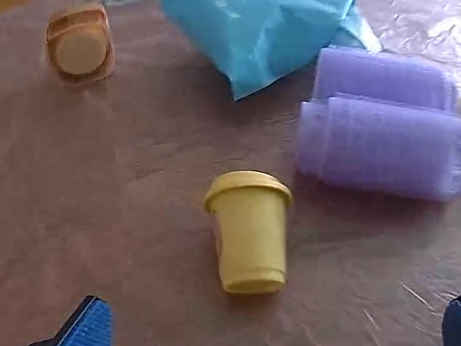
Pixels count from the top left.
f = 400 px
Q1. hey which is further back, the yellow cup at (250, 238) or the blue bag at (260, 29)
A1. the blue bag

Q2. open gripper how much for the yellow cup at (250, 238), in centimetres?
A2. 2.6 centimetres

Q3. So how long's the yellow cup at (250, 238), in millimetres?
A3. 45 millimetres

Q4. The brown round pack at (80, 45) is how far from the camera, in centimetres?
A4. 21.3 centimetres

